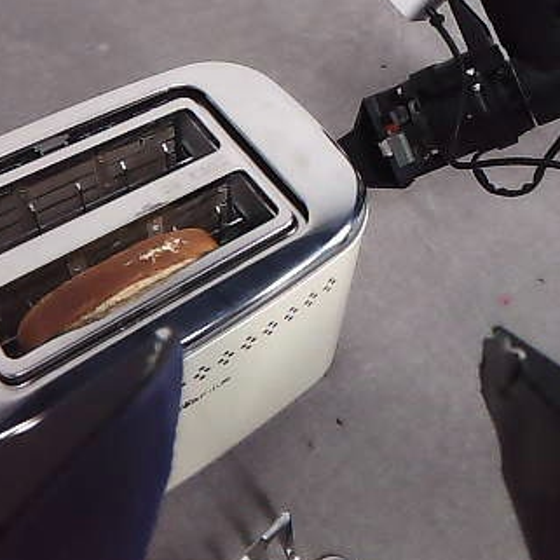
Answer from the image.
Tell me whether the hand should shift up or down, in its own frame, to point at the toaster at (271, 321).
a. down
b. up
a.
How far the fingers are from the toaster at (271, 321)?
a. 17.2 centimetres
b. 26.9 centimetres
b.
